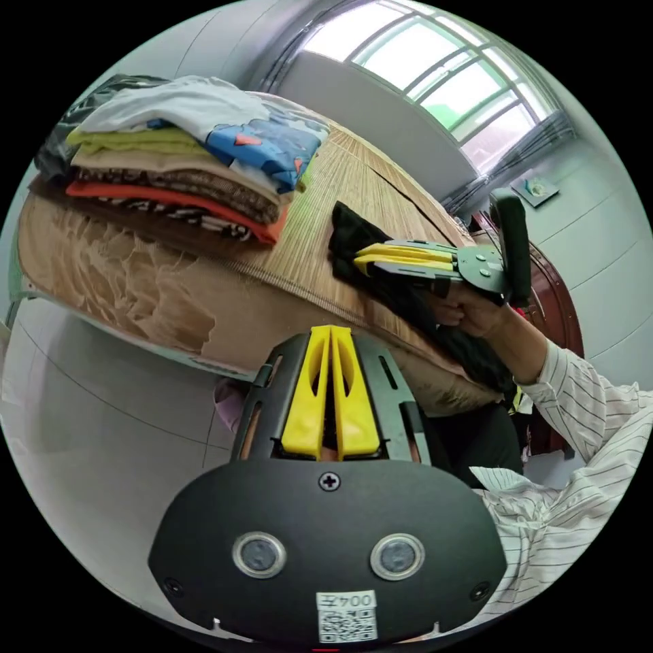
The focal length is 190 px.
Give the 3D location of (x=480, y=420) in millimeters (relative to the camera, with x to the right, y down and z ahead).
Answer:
(573, 336, 551)

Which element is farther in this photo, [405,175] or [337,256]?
[405,175]

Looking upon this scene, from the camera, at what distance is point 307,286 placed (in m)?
0.259

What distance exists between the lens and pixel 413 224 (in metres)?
0.705

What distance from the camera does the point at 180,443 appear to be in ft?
1.752

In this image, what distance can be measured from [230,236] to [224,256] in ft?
0.114

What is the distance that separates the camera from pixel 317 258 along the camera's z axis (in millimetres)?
297

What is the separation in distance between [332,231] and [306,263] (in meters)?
0.125

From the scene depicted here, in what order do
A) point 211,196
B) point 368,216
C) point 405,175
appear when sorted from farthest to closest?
point 405,175
point 368,216
point 211,196

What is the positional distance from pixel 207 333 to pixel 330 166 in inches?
25.58

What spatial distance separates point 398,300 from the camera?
13.03 inches

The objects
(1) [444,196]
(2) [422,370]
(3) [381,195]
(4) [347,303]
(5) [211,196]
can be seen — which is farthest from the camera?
(1) [444,196]

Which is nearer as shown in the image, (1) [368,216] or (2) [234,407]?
(1) [368,216]

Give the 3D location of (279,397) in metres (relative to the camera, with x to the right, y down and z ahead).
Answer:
(-0.021, 0.027, 0.076)

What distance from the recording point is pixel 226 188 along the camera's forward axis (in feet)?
0.556

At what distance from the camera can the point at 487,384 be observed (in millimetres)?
501

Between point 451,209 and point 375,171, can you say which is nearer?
point 375,171

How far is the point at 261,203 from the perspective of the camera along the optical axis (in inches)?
7.79

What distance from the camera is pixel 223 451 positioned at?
24.14 inches

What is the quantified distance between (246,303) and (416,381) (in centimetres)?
37.1

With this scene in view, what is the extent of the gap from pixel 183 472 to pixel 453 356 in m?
1.006

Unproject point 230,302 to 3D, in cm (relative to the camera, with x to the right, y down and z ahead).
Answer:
(-13.1, -3.9, 22.8)

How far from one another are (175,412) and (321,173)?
992 millimetres
